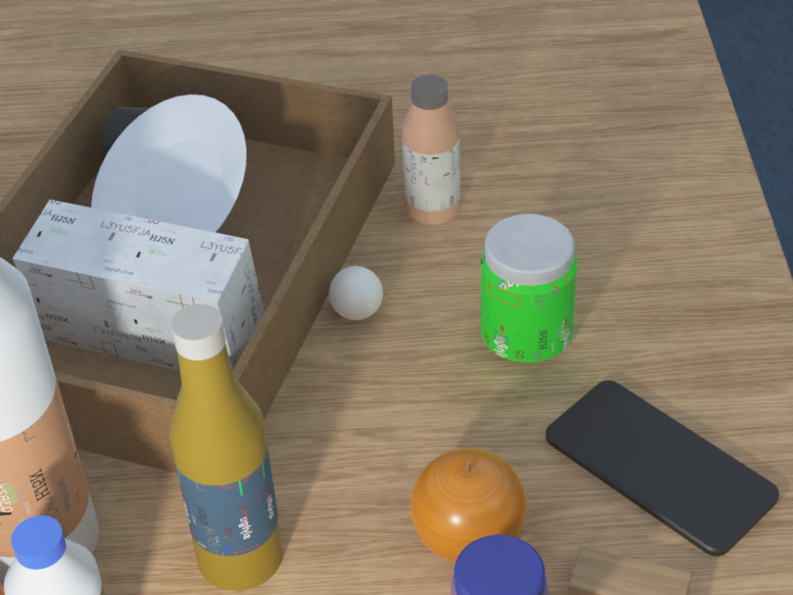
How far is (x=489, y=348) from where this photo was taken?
3.831ft

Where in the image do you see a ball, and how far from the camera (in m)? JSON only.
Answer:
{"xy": [355, 293], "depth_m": 1.174}

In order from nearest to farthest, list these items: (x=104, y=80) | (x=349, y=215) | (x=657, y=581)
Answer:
1. (x=657, y=581)
2. (x=349, y=215)
3. (x=104, y=80)

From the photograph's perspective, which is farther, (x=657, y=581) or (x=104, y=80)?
(x=104, y=80)

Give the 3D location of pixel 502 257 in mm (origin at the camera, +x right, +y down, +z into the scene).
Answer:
(78, -29, 1105)

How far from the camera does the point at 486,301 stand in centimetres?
113.8

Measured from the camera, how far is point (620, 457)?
3.553ft

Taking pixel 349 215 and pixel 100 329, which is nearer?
pixel 100 329

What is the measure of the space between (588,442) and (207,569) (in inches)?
11.39

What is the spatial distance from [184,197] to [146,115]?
0.087m

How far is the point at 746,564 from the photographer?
40.28 inches

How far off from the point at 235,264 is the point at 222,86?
0.286m

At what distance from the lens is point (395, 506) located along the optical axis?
3.509 feet

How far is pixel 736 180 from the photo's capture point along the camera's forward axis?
1307mm

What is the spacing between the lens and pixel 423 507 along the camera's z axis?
0.999 metres

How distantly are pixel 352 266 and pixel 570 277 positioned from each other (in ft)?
0.699

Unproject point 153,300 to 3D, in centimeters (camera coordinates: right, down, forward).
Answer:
(-17.8, 0.3, 110.4)

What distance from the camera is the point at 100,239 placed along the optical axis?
1127 millimetres

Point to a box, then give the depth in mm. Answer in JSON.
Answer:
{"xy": [134, 282], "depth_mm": 1097}
